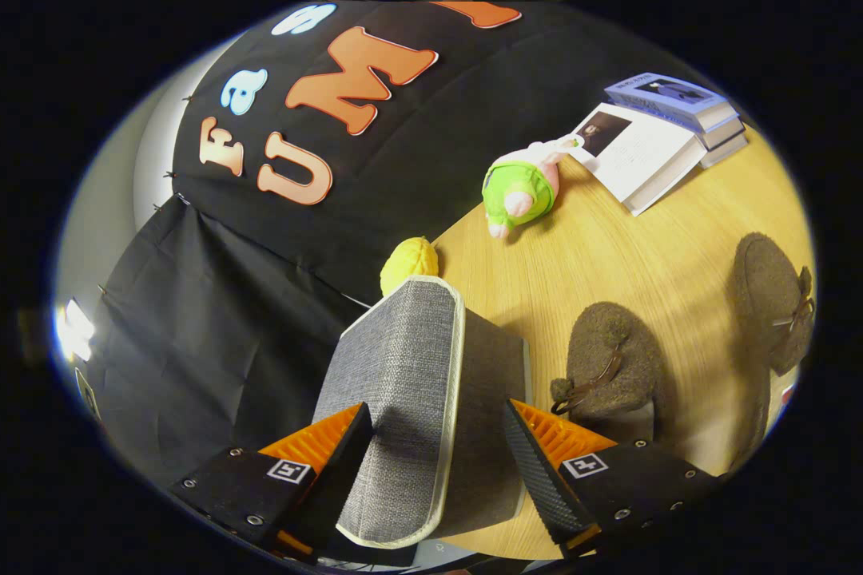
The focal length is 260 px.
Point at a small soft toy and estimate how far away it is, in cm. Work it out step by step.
Position in the image: (413, 258)
Endpoints: (380, 273), (435, 252)
Size in pixels = √((435 − 380)² + (273 − 252)²) = 59 px
True size ≈ 14.1 cm
Depth = focal length × true size / size in pixels = 260 × 14.1 / 59 = 62.1 cm
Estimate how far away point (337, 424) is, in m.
0.114
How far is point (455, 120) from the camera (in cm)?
49.5
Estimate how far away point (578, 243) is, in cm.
30.9
